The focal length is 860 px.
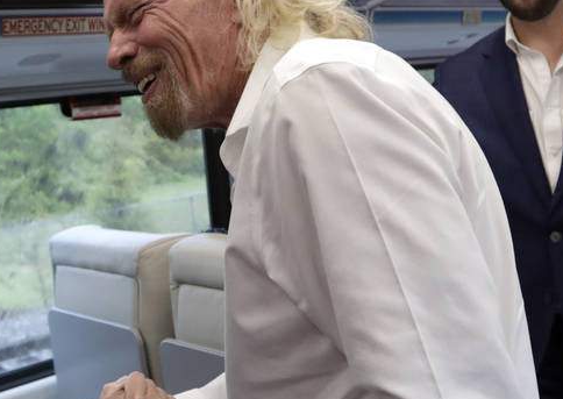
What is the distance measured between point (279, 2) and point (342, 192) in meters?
0.45

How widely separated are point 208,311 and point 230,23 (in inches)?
58.5

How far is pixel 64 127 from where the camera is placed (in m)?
4.30

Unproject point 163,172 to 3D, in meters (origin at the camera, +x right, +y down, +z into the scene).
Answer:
(-0.66, -0.15, 4.79)

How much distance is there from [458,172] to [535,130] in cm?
113

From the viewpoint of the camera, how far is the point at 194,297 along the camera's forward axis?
2874 millimetres

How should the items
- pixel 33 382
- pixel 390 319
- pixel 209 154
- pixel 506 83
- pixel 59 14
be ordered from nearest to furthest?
pixel 390 319, pixel 506 83, pixel 59 14, pixel 33 382, pixel 209 154

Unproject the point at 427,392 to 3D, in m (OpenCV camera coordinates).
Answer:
(0.18, 0.25, 1.10)

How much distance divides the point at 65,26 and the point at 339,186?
2099 millimetres

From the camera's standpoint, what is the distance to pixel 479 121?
243cm

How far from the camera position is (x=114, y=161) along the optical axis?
14.9 ft

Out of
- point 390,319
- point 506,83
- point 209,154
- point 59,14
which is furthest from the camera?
point 209,154

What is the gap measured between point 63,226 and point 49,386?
34.2 inches

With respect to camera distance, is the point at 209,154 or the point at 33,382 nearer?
the point at 33,382

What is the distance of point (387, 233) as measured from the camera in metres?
1.12

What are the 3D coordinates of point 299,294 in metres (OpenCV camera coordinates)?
(0.03, 0.14, 1.24)

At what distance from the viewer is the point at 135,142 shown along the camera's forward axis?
463 centimetres

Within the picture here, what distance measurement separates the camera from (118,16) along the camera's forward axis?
5.13ft

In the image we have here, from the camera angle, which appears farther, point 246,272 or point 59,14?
point 59,14

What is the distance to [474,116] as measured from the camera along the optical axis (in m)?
2.45

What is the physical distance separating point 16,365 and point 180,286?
153cm

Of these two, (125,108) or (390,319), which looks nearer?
(390,319)

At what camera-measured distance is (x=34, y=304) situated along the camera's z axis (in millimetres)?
4234
